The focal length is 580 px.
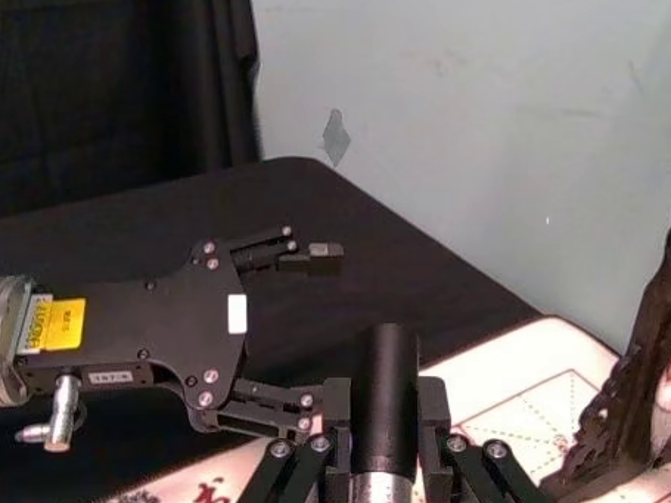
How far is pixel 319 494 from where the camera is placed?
143mm

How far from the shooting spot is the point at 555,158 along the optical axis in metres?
0.416

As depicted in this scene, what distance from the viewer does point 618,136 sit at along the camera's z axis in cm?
36.5

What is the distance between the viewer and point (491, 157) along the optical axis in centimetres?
47.6

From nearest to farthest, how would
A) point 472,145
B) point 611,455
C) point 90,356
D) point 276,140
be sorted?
point 90,356 < point 611,455 < point 472,145 < point 276,140

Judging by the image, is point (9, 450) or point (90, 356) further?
point (9, 450)

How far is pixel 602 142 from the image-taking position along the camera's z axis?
1.235ft

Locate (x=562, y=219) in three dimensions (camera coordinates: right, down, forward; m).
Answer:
(0.170, -0.024, 0.427)

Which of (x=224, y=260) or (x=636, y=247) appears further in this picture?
(x=636, y=247)

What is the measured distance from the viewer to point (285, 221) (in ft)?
2.007

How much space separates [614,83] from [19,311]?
0.355m

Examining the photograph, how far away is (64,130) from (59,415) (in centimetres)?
74.3

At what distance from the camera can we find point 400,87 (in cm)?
56.2

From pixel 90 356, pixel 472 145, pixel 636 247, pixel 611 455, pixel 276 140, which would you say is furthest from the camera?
pixel 276 140

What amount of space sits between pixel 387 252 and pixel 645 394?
29.6cm

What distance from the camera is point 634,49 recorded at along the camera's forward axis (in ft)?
1.108

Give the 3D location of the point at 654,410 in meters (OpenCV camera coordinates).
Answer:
(0.144, 0.072, 0.261)

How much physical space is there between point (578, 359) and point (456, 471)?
0.299 metres

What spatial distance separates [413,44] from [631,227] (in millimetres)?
262

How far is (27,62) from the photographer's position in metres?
0.809

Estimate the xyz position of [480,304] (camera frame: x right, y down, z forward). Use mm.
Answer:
(117, 43, 471)

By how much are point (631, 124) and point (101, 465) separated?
1.263ft

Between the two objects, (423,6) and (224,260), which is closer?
(224,260)
